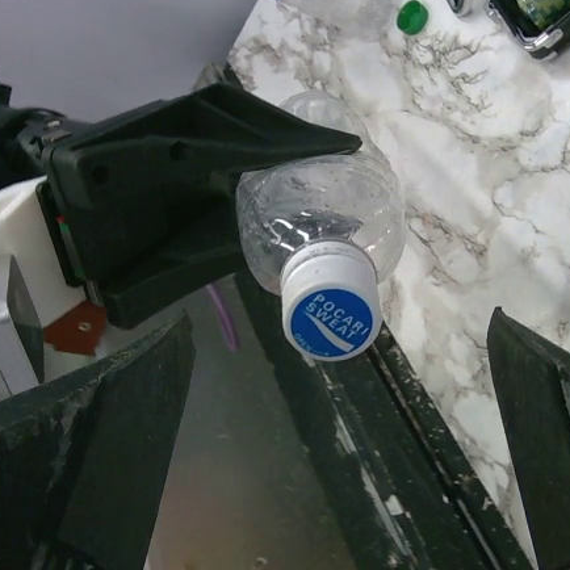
Suppose you drive the end effector forward by 20 cm. Would you still come up short of the green cap? Return JSON.
Answer:
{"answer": true}
Along the approach axis only, how far from the fingertips to the bottle seen at (322, 221)? I need it in cm. Return JSON.
Answer:
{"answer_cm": 5}
lateral delta fingertips to the green cap
I need it in cm. Return JSON. Use signs: + is right.
Answer:
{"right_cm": 6}
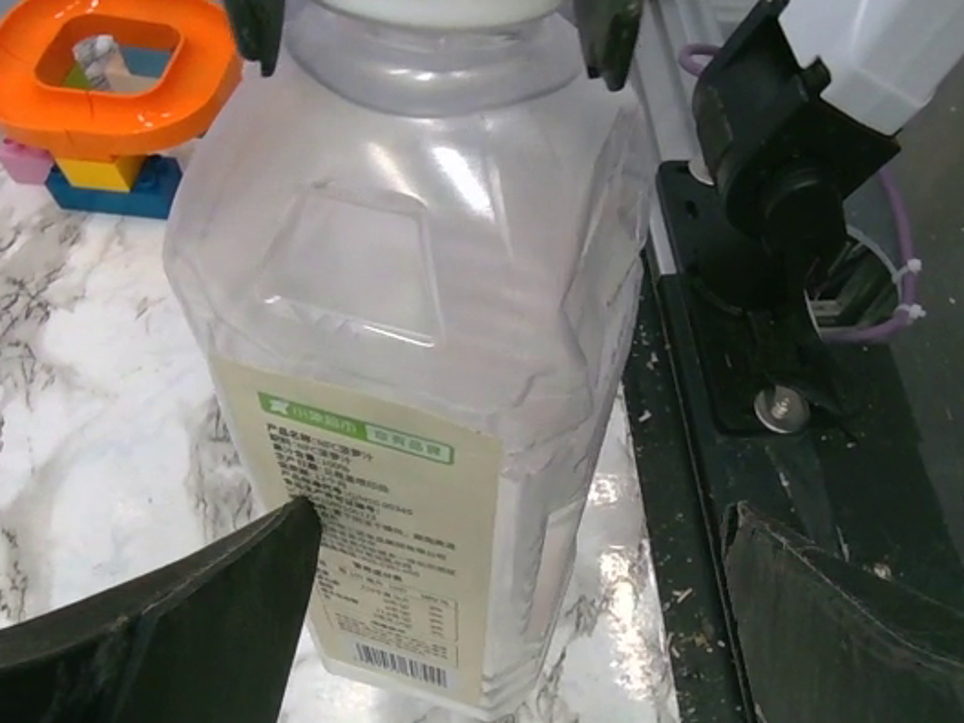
lateral delta fingertips to the barcode
I need it in cm. Return JSON. Count right as positive.
Answer:
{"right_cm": -4}
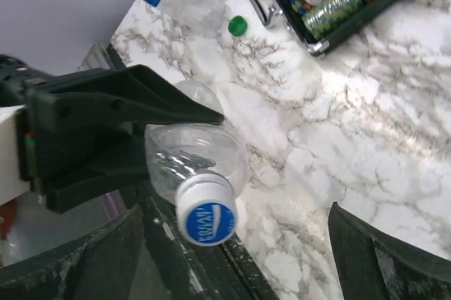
lateral delta fingertips to the bottle seen at (198, 164)
I need it in cm. Return JSON. Positive means right.
Answer:
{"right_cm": -2}
